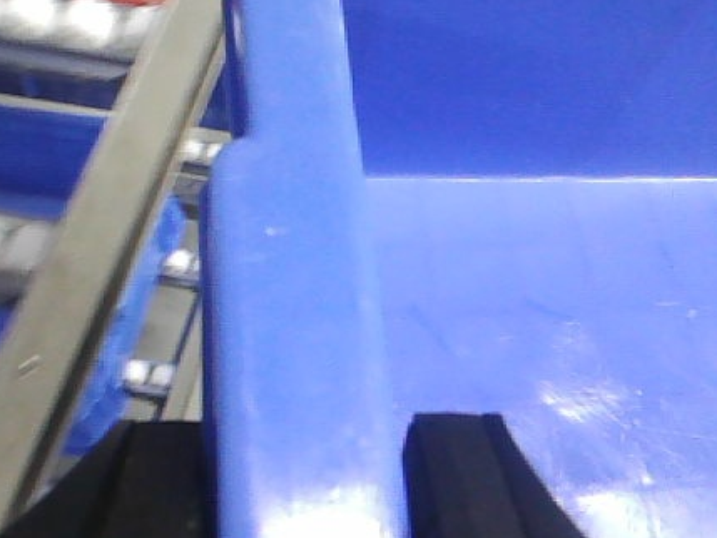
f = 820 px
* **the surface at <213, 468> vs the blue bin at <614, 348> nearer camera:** The surface at <213, 468>
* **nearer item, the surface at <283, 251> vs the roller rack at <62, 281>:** The surface at <283, 251>
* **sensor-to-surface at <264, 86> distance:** 0.110 metres
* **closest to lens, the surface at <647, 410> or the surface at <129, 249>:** The surface at <647, 410>
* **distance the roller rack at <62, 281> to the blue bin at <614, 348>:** 0.221 metres
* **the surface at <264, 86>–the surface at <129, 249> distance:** 0.321 metres
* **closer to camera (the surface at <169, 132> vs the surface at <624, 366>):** The surface at <624, 366>
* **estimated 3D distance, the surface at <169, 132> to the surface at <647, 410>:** 0.273 metres
